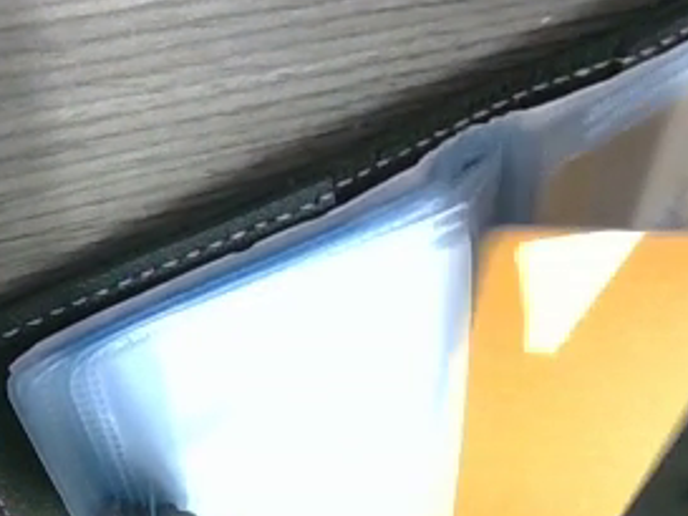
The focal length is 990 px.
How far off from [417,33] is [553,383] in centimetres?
5.6

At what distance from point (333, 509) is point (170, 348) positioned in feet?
0.159

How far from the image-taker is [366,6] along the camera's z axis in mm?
119

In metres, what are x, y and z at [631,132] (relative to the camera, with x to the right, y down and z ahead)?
(0.039, -0.017, 0.149)

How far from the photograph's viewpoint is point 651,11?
0.146m

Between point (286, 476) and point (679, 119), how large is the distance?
7.6cm

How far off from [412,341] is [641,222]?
0.136ft

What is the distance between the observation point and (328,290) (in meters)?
0.134

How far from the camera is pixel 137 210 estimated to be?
11.7 centimetres

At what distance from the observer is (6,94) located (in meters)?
0.099

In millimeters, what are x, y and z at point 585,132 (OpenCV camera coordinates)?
(32, -16, 144)

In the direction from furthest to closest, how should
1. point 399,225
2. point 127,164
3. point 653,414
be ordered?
point 653,414
point 399,225
point 127,164

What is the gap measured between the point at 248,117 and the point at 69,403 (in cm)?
4.2

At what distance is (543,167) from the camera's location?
0.144 metres

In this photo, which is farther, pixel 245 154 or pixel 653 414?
pixel 653 414

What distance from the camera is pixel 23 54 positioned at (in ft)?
0.321

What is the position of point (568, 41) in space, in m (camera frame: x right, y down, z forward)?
(0.028, -0.028, 0.142)

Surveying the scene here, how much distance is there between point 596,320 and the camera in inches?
5.60

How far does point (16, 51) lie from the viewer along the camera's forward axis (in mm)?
97

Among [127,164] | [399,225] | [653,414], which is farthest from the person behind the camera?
[653,414]

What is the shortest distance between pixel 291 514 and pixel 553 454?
0.138 feet

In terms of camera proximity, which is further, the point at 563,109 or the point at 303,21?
the point at 563,109

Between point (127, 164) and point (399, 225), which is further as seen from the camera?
point (399, 225)
